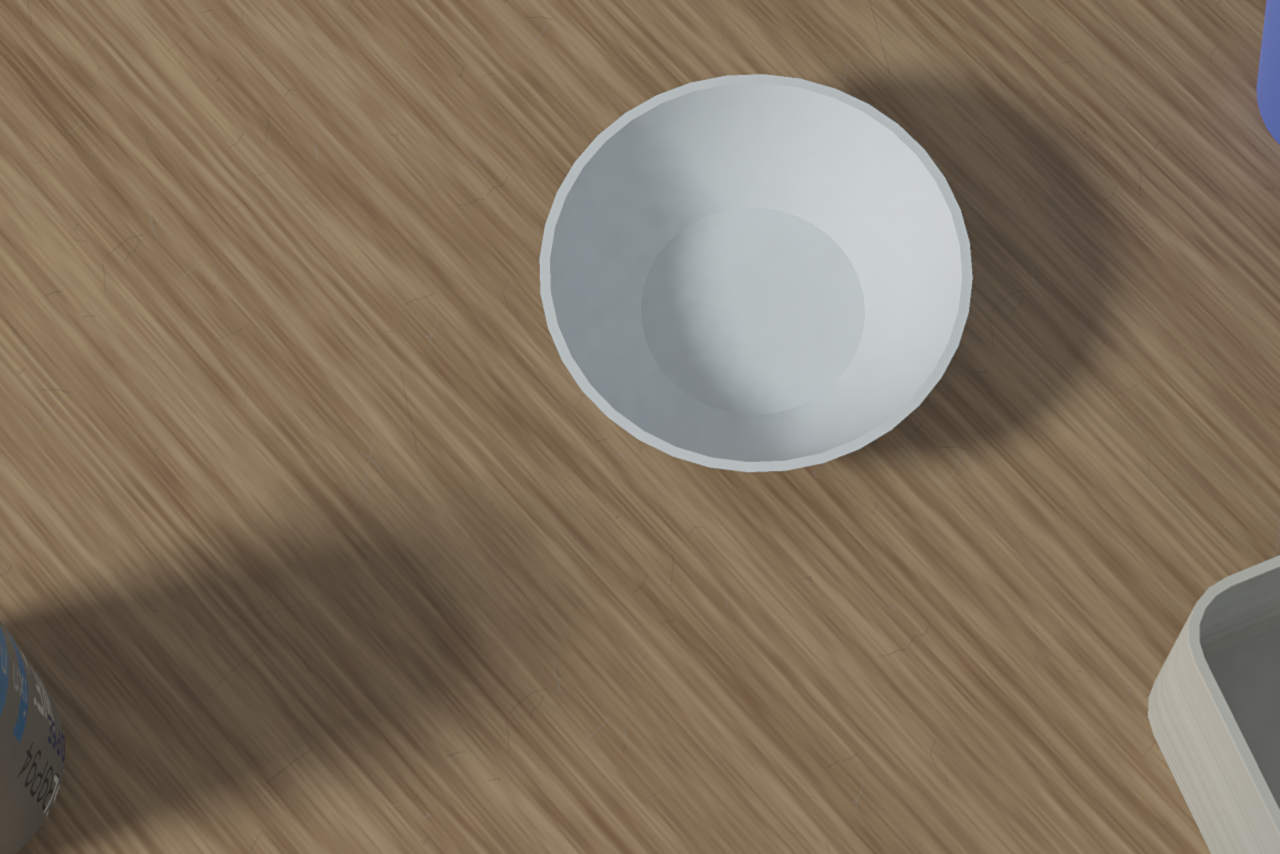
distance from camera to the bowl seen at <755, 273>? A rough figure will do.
95 cm
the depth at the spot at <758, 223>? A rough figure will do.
96 cm
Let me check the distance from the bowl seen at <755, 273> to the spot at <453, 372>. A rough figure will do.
10 cm
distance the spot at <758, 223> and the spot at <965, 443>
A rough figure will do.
9 cm
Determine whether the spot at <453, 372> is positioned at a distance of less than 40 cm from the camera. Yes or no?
no
